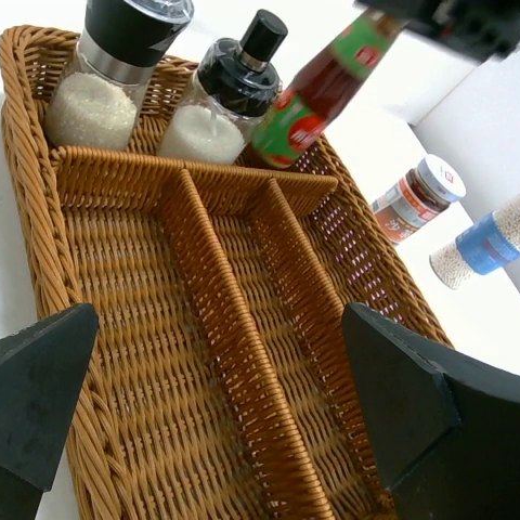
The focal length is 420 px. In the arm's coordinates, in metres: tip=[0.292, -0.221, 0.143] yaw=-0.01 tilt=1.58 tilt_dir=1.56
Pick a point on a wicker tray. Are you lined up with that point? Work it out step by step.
Wicker tray: at (218, 271)
Spot straight below the gripper: (112, 418)
Error right in the image ≈ 0.037 m
Error up in the image ≈ 0.084 m
Image right, in the arm's axes = (cos(yaw), sin(yaw)) = (cos(-0.01), sin(-0.01)) = (1.000, -0.010)
Image up, in the arm's axes = (-sin(yaw), cos(yaw)) = (0.010, 1.000)
Move = error right × image right + error up × image up = 0.037 × (1.000, -0.010) + 0.084 × (0.010, 1.000) = (0.038, 0.084) m
New position = tip + move = (0.292, -0.221) + (0.038, 0.084) = (0.330, -0.137) m
Length of the move = √(0.038² + 0.084²) = 0.092 m
Lined up (within 0.02 m)? 0.092 ≥ 0.02, so no
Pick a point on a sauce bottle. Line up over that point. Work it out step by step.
Sauce bottle: at (323, 87)
Spot straight below the gripper: (112, 418)
Error right in the image ≈ 0.090 m
Error up in the image ≈ 0.245 m
Image right, in the arm's axes = (cos(yaw), sin(yaw)) = (cos(-0.01), sin(-0.01)) = (1.000, -0.010)
Image up, in the arm's axes = (-sin(yaw), cos(yaw)) = (0.010, 1.000)
Move = error right × image right + error up × image up = 0.090 × (1.000, -0.010) + 0.245 × (0.010, 1.000) = (0.092, 0.244) m
New position = tip + move = (0.292, -0.221) + (0.092, 0.244) = (0.384, 0.023) m
Length of the move = √(0.092² + 0.244²) = 0.261 m
Lined up before the move (within 0.02 m)? 0.261 ≥ 0.02, so no
